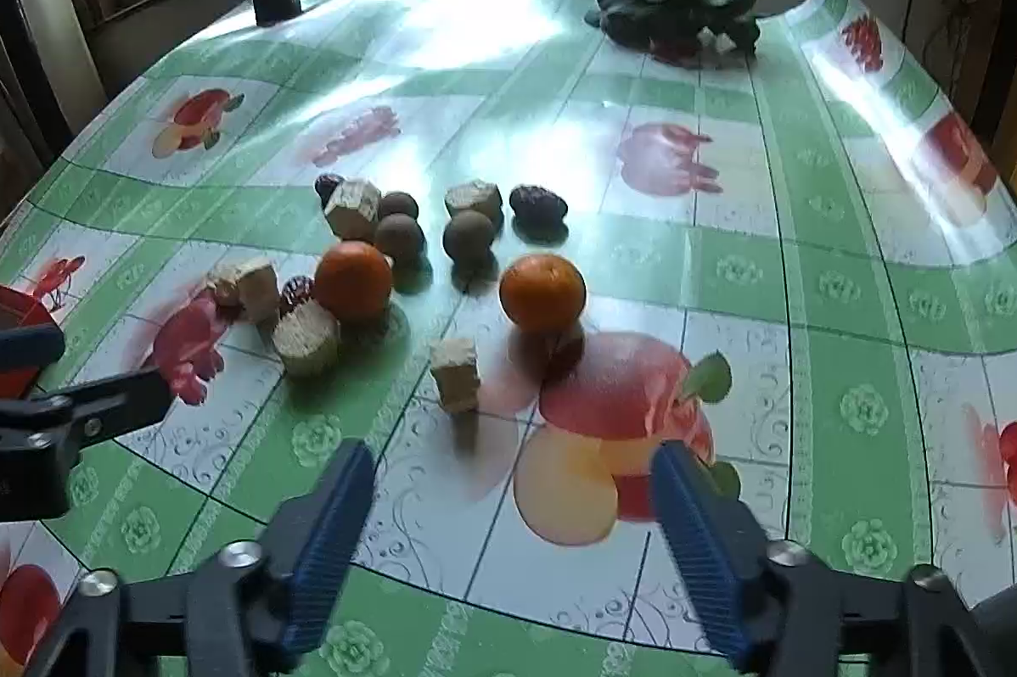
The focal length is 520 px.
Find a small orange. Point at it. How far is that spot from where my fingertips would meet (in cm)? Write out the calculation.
Where the fingertips would meet: pixel (507, 462), depth: about 12.9 cm
Small orange: pixel (543, 293), depth: about 19.7 cm
Ahead = object depth - fingertip depth = 19.7 - 12.9 = 6.8 cm
Right of the fingertips: about 1.4 cm
Down from the fingertips: about -4.6 cm
Total distance = sqrt(ahead^2 + right^2 + down^2) = sqrt(6.8^2 + 1.4^2 + (-4.6)^2) = 8.3 cm
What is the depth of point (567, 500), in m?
0.165
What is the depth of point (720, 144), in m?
0.306
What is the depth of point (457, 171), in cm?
30.5
